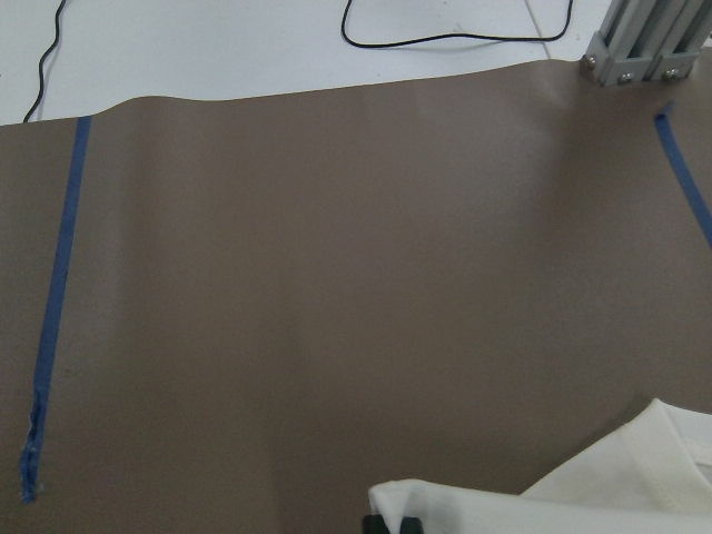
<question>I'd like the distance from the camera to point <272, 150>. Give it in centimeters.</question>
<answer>The camera is 35.4 centimeters from point <272, 150>.</answer>
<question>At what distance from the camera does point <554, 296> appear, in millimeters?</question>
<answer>I'd say 299 millimeters.</answer>
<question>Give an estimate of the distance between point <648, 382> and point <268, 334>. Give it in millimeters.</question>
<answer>It comes to 207 millimeters.</answer>
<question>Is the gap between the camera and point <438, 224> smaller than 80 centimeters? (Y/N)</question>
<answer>Y.</answer>
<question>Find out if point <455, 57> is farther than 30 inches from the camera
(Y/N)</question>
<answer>N.</answer>
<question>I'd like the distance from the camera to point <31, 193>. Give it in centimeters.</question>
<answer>Looks like 34.5 centimeters.</answer>
